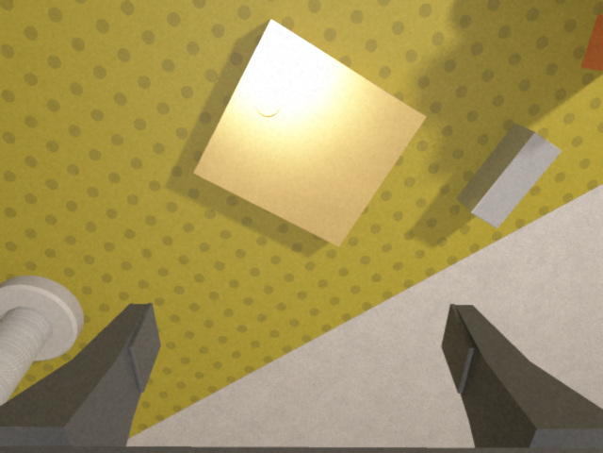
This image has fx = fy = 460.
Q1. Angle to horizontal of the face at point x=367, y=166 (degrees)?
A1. 0

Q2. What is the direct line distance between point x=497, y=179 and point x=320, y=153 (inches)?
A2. 6.0

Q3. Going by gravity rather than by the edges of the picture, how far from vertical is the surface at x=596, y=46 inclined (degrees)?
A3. 0

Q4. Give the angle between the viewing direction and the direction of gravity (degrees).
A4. 25

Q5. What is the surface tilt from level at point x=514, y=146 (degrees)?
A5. 90

